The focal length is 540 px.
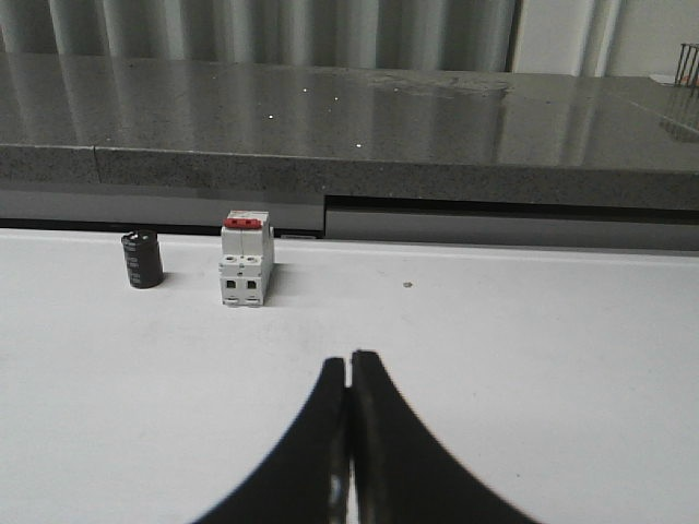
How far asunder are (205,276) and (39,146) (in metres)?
0.209

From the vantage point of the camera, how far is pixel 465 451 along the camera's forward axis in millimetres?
334

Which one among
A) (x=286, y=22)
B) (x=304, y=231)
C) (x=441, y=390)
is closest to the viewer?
(x=441, y=390)

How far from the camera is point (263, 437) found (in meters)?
0.339

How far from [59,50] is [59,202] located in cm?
60.3

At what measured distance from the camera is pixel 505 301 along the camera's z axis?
0.490 m

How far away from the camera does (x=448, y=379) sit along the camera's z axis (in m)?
0.393

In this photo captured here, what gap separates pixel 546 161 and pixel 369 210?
186 mm

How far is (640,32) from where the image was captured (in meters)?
1.030

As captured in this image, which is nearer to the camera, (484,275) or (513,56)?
(484,275)

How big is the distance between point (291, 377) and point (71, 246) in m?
0.312

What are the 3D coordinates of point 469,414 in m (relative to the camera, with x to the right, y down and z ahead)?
(0.082, 0.111, 0.362)

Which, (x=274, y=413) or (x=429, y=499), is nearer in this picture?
(x=429, y=499)

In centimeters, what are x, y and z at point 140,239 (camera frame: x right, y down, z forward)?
(-18.0, -0.9, 47.3)

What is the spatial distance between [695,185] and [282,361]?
1.431 feet

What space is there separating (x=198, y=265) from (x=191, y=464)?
0.244 m

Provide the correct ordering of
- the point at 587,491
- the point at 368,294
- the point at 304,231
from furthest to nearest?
the point at 304,231
the point at 368,294
the point at 587,491

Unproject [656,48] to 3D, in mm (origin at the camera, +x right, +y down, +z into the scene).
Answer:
(600, -388, 1047)

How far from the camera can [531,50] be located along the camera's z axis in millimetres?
1021

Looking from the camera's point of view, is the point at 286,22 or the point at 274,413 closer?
the point at 274,413

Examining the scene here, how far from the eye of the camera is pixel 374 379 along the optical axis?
100 mm

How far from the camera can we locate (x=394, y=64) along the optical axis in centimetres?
103.4

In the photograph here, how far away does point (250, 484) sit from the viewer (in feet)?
0.229
